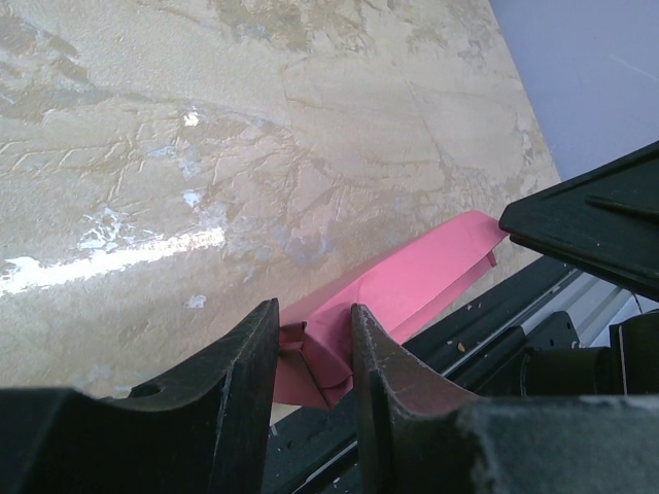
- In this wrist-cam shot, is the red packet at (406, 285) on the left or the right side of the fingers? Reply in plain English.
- The red packet at (406, 285)? right.
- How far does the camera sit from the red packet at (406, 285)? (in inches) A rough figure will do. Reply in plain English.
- Approximately 6 inches.
